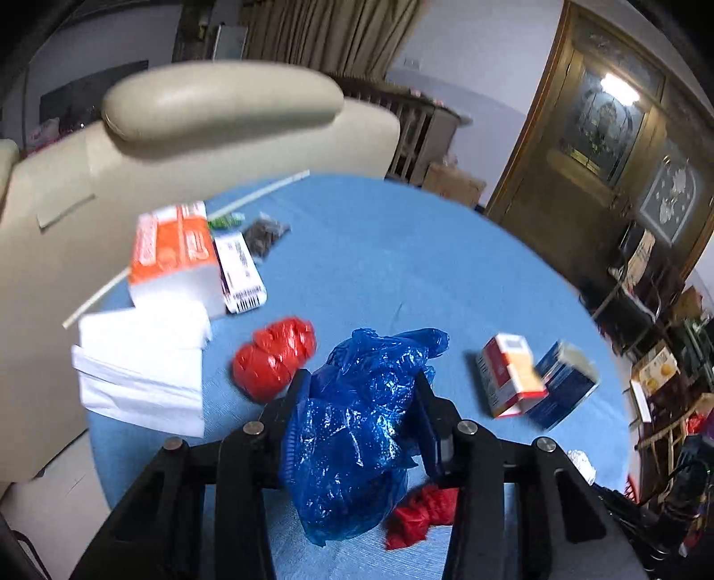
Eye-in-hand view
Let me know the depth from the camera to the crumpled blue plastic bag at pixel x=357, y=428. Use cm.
I'd say 8.6 cm.
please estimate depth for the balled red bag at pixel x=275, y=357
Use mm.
That's 196 mm.
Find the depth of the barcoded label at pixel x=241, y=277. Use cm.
Estimated at 28.2 cm.
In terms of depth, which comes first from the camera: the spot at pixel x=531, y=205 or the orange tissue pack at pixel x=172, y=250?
The orange tissue pack at pixel x=172, y=250, I think.
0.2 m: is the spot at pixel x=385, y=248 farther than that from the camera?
Yes
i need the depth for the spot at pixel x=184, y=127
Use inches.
Close to 11.3 in.
